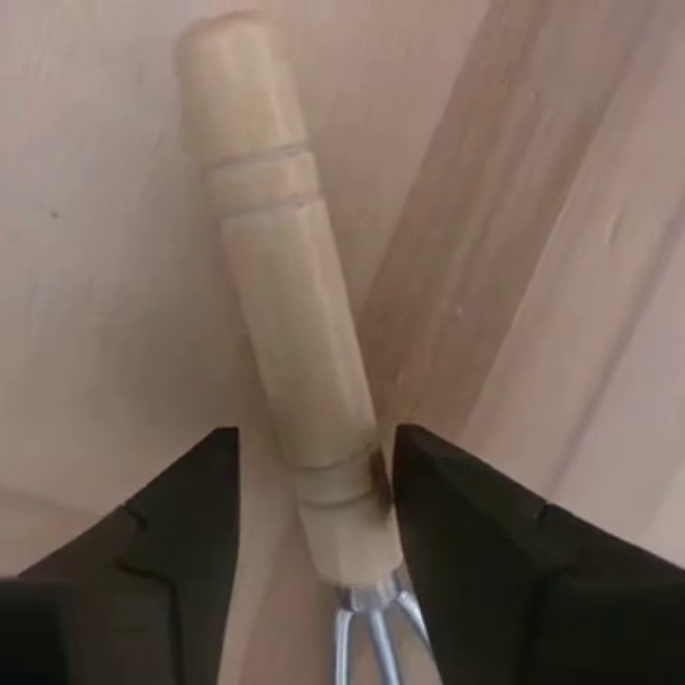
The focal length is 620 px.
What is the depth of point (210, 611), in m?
0.07
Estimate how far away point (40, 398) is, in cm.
11.2
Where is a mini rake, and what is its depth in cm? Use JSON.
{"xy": [297, 381], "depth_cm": 9.9}
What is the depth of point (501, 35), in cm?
10.6
